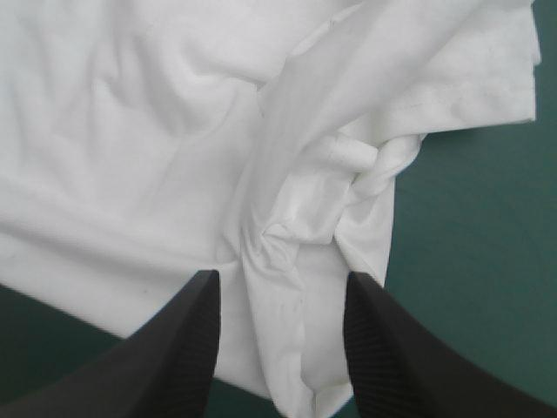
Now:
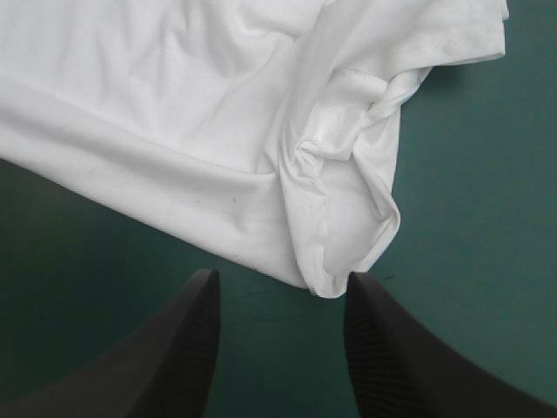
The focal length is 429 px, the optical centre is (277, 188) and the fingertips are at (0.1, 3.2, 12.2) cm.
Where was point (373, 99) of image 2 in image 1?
[360, 170]
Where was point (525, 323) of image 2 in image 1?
out of view
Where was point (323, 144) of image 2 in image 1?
[296, 226]
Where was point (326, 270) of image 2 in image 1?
[304, 380]
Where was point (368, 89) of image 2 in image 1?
[352, 159]
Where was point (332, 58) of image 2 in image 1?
[301, 135]
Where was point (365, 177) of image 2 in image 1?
[351, 266]
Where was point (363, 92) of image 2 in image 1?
[345, 164]
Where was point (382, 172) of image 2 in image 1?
[372, 259]
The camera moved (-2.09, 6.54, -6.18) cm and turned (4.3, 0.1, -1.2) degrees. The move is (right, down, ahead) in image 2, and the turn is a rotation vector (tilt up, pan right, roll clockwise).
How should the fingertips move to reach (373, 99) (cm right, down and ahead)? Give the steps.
Match in image 1: (360, 170)
Lens distortion: small
With the camera's turn undone = (360, 170) rotated by (-4.3, -0.1, 1.2) degrees = (359, 204)
Shift in y = 204 - 99 = 105 px
Pixels from centre = 204 - 188 = 16 px
Depth = (focal length · move down - pixels from centre · move ahead) / shift = (429 · 6.54 - 16 · (-6.18)) / 105 = (2805.66 - (-98.88)) / 105 = 2904.54 / 105 = 27.7 cm
Right of the camera = (x - centre x) · depth / focal length = (373 - 277) · 27.7 / 429 = 6.2 cm
Down from the camera = (y - centre y) · depth / focal length = (99 - 188) · 27.7 / 429 = -5.7 cm
From the fingertips = (right, down, depth) - fingertips = (6.2, -5.7, 27.7) - (0.1, 3.2, 12.2) = (6.1, -8.9, 15.5) cm
Between the fingers? no
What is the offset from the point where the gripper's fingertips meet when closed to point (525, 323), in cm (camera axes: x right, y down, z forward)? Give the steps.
Match in image 1: out of view, so can't triangulate
Depth ≈ 27.6 cm
Right of the camera ≈ 15.8 cm
Down from the camera ≈ 8.6 cm
From the fingertips = (right, down, depth) - fingertips = (15.8, 8.6, 27.6) - (0.1, 3.2, 12.2) = (15.7, 5.4, 15.4) cm
Between the fingers? no
